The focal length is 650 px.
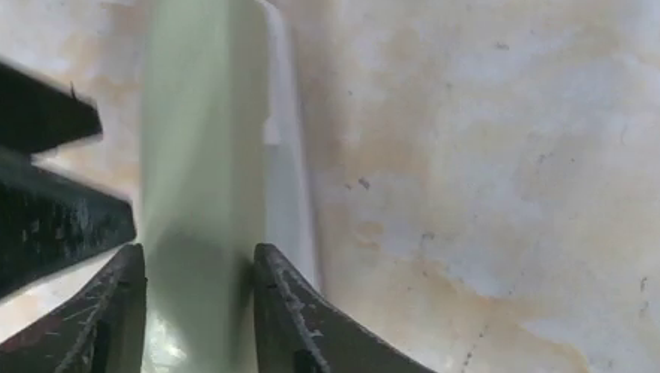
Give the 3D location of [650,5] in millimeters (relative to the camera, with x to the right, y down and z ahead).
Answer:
(68, -39, 151)

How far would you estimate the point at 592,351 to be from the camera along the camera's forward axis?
163 millimetres

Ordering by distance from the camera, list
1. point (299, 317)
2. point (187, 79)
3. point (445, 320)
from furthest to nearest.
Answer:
1. point (445, 320)
2. point (187, 79)
3. point (299, 317)

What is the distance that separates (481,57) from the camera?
0.168 metres

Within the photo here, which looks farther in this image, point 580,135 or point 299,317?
point 580,135

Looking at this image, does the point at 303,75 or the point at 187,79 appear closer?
the point at 187,79

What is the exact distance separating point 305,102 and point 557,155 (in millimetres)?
68

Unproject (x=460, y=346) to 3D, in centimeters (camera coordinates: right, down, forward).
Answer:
(3.3, 4.1, 17.6)

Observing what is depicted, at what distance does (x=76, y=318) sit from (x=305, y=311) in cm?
3.5

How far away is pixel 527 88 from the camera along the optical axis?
16.3cm

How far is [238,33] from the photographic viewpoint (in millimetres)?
160

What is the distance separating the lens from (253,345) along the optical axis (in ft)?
0.509

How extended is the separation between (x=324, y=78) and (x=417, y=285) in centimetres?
6.3

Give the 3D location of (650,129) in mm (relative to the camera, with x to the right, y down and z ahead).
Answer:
(68, -13, 154)

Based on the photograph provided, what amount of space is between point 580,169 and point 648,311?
0.034 m

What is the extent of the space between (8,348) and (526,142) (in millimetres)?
126

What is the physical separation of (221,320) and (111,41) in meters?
0.122

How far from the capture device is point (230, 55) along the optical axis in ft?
0.515

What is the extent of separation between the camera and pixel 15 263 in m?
0.134

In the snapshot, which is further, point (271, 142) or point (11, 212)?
point (271, 142)

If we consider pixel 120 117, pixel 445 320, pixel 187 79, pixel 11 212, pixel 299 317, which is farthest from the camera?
pixel 120 117

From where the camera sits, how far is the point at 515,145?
0.166 metres

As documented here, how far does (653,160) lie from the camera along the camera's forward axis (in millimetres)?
154
